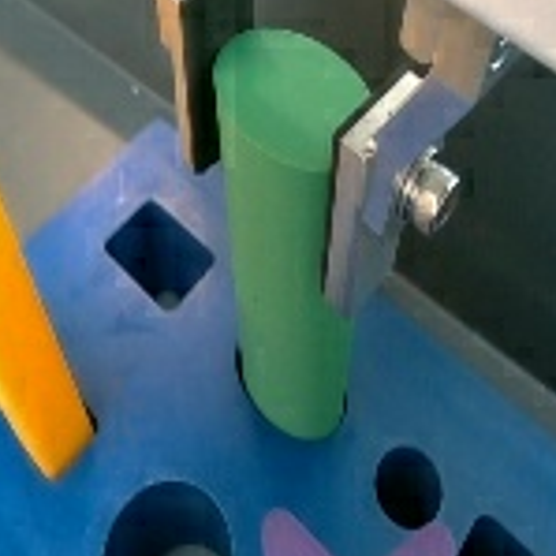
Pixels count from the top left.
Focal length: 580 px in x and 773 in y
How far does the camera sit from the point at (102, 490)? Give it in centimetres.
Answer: 19.6 cm
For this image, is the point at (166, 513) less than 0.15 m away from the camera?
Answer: nope
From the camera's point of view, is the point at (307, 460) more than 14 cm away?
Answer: yep
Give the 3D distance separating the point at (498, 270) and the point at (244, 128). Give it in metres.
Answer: 0.178 m
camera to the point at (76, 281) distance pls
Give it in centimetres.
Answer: 23.8 cm
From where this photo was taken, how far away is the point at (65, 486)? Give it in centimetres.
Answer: 19.7 cm
